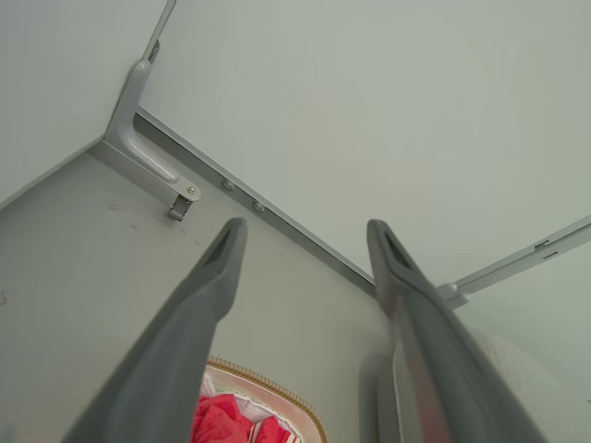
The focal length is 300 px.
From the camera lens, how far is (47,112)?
346 millimetres

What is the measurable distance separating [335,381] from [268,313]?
224 mm

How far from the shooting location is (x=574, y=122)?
21.01 inches

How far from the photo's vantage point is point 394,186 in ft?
2.255

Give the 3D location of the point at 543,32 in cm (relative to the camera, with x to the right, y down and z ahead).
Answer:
(39.5, -30.1, 44.8)

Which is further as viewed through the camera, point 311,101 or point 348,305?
point 348,305

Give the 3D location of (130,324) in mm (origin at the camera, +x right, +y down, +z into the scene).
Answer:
(-267, 168, 489)

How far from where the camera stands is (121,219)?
57.1 cm

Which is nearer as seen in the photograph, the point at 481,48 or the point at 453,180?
the point at 481,48

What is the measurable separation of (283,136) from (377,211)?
293 millimetres

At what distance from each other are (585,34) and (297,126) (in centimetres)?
49.9

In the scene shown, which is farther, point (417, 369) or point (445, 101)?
point (445, 101)

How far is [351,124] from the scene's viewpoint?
0.606 m

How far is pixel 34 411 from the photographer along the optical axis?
14.22 inches

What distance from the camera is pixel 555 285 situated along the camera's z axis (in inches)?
31.96

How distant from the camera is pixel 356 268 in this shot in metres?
0.880

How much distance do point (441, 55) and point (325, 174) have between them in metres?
0.317

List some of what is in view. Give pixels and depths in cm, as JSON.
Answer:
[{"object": "clothing", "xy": [220, 421], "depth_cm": 35.4}, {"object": "basket", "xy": [273, 389], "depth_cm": 43.2}]
